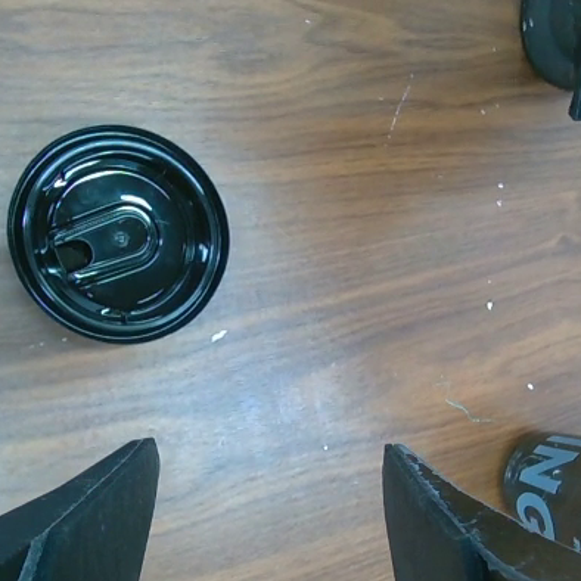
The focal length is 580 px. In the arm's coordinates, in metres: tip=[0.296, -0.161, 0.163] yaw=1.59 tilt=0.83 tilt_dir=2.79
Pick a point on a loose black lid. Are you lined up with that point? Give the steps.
Loose black lid: pixel (118, 232)
Spot straight below the gripper: (169, 385)
Offset right in the image ≈ -0.025 m
Offset up in the image ≈ 0.071 m
Image right, in the arm's axes = (cos(yaw), sin(yaw)) = (cos(1.59), sin(1.59)) = (-0.019, 1.000)
Image up, in the arm's axes = (-sin(yaw), cos(yaw)) = (-1.000, -0.019)
Move = offset right × image right + offset up × image up = -0.025 × (-0.019, 1.000) + 0.071 × (-1.000, -0.019) = (-0.071, -0.026) m
New position = tip + move = (0.296, -0.161) + (-0.071, -0.026) = (0.225, -0.187) m
Distance to move = √((-0.071)² + (-0.026)²) = 0.076 m
Lined up (within 0.02 m)? 0.076 ≥ 0.02, so no
